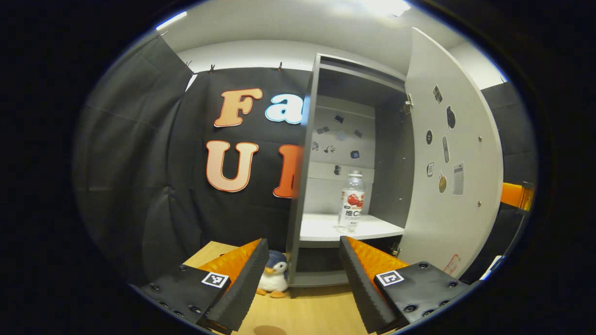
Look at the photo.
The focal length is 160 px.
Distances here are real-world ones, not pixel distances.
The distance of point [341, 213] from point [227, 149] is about sixty-nine centimetres.
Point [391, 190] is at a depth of fifty centimetres.
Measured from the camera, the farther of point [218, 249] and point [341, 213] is point [218, 249].
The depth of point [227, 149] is seventy-nine centimetres.
